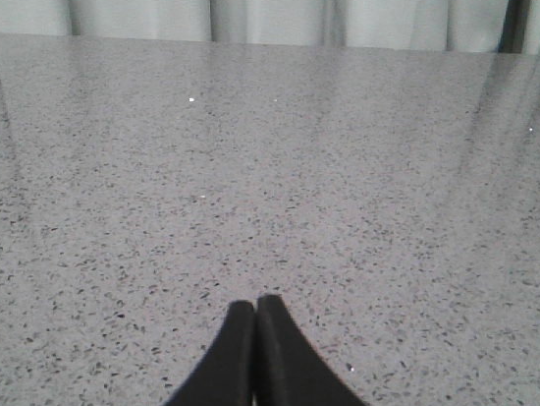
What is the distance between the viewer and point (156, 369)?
0.174m

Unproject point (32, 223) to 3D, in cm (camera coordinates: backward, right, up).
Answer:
(-24.6, -12.2, -1.1)

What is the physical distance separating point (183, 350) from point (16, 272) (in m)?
0.089

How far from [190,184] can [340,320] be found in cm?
13.2

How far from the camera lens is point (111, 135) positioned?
34.3cm

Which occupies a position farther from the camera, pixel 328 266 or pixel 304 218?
pixel 304 218

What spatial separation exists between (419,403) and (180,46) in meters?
0.490

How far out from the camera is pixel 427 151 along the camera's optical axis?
1.141 feet

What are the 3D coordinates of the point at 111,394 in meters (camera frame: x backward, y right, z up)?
(-0.165, -0.054, -0.066)

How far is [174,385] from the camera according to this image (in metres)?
0.169

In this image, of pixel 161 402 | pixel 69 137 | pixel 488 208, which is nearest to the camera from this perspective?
pixel 161 402

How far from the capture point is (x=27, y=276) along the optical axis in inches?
8.33

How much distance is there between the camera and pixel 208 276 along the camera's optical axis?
21.9cm

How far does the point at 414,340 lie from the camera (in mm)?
194

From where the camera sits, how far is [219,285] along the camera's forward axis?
214mm

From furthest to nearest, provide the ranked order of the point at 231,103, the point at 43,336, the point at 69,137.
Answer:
the point at 231,103 → the point at 69,137 → the point at 43,336

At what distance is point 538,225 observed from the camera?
0.892 ft

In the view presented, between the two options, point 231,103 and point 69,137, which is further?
point 231,103

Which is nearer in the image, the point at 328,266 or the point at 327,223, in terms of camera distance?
the point at 328,266

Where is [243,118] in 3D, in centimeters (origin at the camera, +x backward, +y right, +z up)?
(-38.5, -2.1, 6.8)

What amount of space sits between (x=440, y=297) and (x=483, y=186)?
121 millimetres

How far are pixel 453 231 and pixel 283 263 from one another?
3.87 inches

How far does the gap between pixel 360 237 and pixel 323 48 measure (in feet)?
1.286
